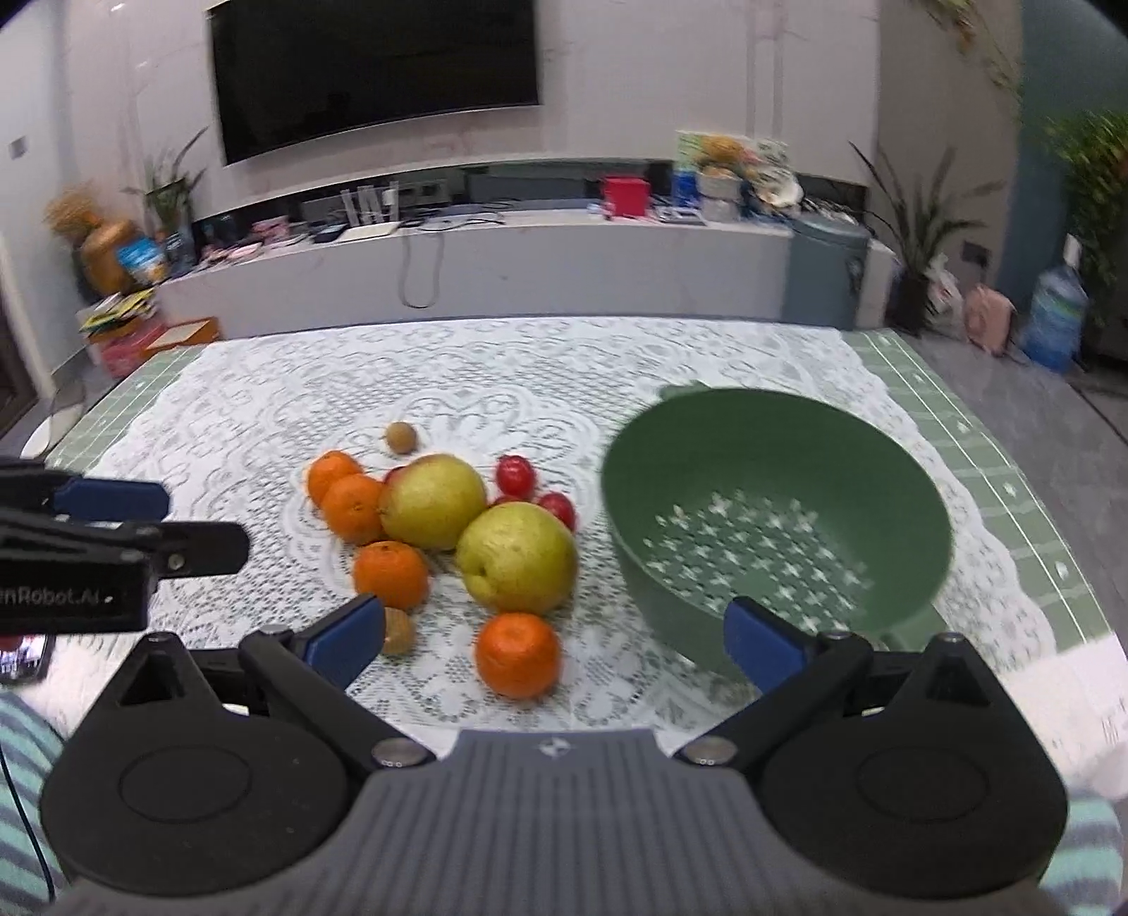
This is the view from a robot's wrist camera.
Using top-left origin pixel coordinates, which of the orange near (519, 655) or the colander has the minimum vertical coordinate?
the colander

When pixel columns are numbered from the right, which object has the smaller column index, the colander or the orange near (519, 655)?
the colander

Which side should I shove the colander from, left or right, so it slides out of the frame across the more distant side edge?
right

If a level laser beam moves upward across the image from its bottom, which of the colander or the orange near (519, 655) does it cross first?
the orange

